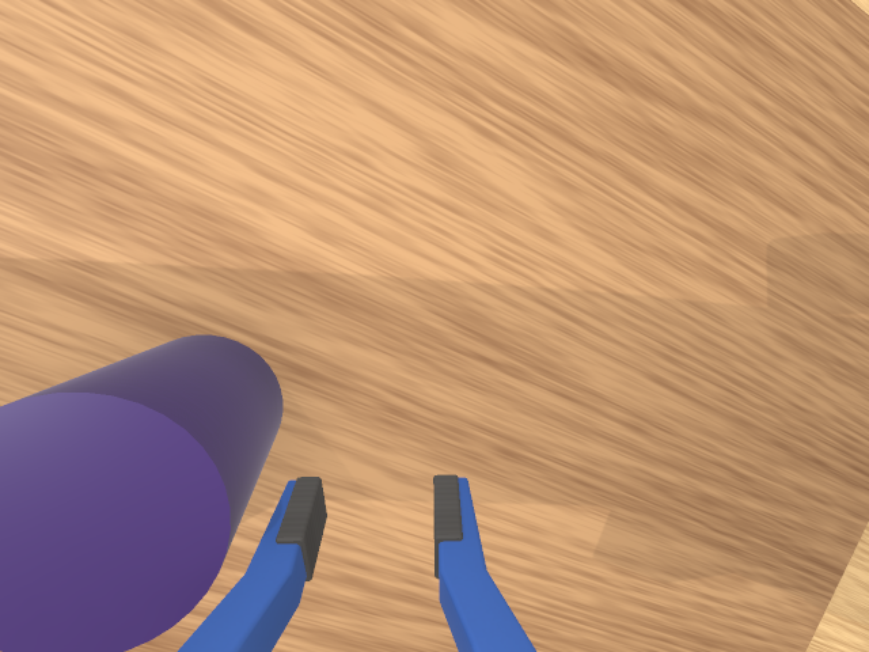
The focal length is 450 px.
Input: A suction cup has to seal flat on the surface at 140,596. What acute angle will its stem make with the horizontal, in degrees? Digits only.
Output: 90
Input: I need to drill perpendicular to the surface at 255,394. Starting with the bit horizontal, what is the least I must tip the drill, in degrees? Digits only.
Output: 0
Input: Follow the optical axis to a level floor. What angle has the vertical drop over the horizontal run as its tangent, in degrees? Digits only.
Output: 77
